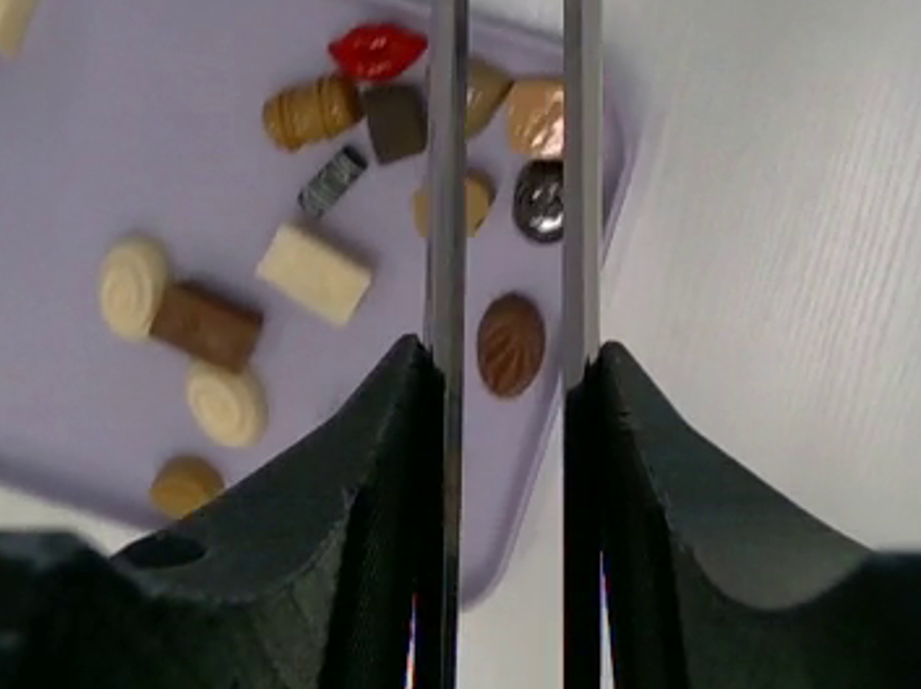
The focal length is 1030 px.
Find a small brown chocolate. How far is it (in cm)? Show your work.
Location: (512, 327)
Opposite edges: (511, 293), (511, 398)
Span in pixels = 398 - 293 = 105 px
Actual span ≈ 3.6 cm
Depth = focal length · actual span / span in pixels = 1030 · 3.6 / 105 = 35.3 cm
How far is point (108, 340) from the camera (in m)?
0.379
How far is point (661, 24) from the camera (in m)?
0.333
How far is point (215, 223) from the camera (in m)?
0.363
